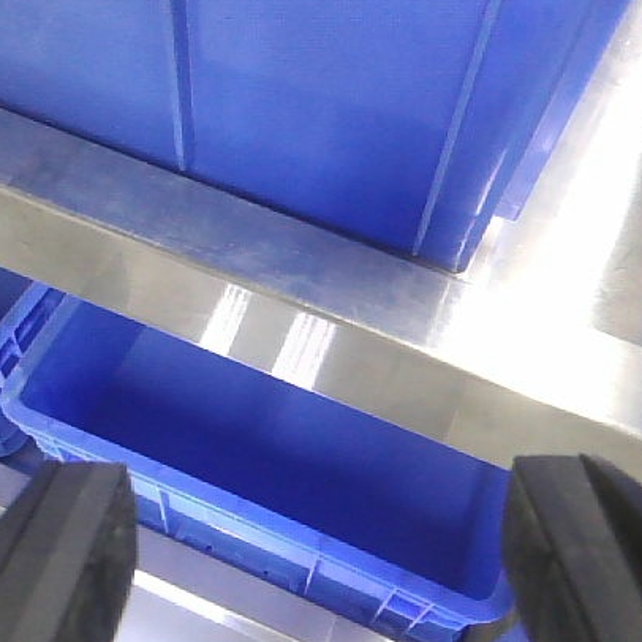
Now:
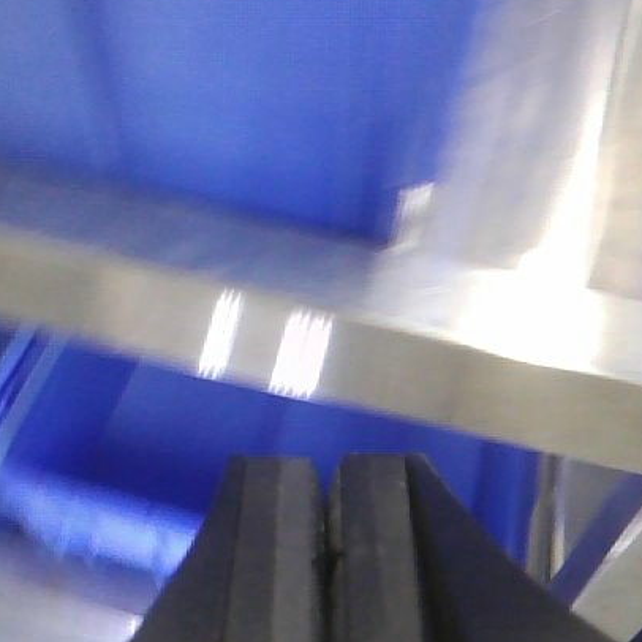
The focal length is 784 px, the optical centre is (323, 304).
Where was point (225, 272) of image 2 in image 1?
[285, 290]
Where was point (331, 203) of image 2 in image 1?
[402, 228]
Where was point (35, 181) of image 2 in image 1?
[96, 163]
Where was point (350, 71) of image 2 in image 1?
[449, 106]
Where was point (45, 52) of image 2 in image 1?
[124, 37]
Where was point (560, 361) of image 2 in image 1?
[622, 429]
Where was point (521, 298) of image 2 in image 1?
[587, 353]
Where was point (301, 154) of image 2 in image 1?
[379, 177]
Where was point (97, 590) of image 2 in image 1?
hidden
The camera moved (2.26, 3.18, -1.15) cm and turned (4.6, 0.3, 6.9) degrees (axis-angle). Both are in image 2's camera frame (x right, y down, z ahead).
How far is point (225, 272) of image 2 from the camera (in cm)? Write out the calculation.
In image 1: (285, 290)
Lens distortion: small
With the camera's turn undone = (285, 290) rotated by (-4.6, -0.3, -6.9) degrees = (283, 358)
Shift in y = 358 - 272 = 86 px
Pixels from centre = 358 - 304 = 54 px
Depth = (focal length * move down - pixels from centre * move ahead) / shift = (784 * 3.18 - 54 * (-1.15)) / 86 = (2493.12 - (-62.1)) / 86 = 2555.22 / 86 = 29.7 cm
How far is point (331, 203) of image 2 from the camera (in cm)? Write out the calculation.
In image 1: (402, 228)
Lens distortion: small
With the camera's turn undone = (402, 228) rotated by (-4.6, -0.3, -6.9) degrees = (392, 282)
Shift in y = 282 - 203 = 79 px
Pixels from centre = 282 - 304 = -22 px
Depth = (focal length * move down - pixels from centre * move ahead) / shift = (784 * 3.18 - (-22) * (-1.15)) / 79 = (2493.12 - 25.3) / 79 = 2467.82 / 79 = 31.2 cm
